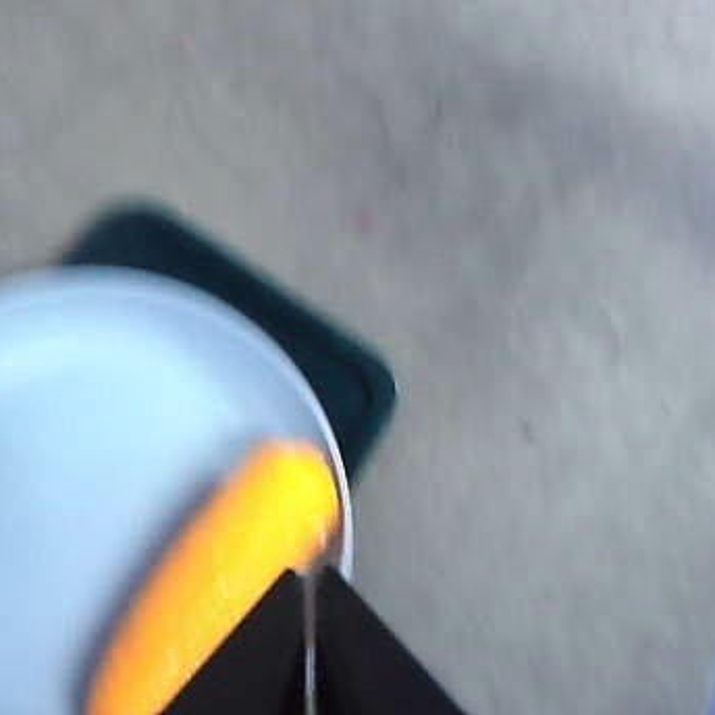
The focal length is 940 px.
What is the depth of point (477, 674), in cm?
41.7
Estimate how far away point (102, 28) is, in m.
0.500
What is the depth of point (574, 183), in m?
0.542
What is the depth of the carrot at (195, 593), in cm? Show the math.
Real span ~ 12.9 cm
Opposite edges: (88, 701), (326, 463)
Apparent span = sqrt((326 - 88)**2 + (701 - 463)**2) = 337 px
Depth = focal length * real span / apparent span = 940 * 12.9 / 337 = 36.0 cm
